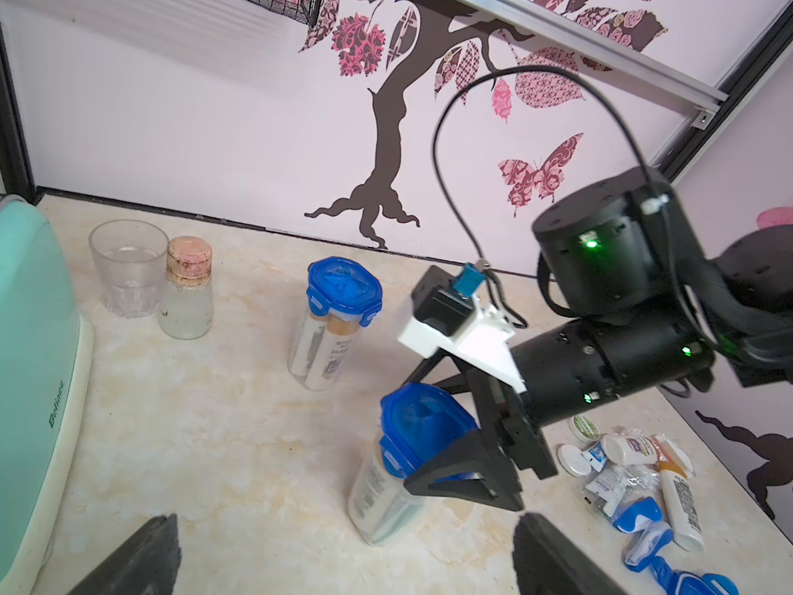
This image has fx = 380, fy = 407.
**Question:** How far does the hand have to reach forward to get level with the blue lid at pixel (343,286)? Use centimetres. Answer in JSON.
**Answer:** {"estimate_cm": 32.8}

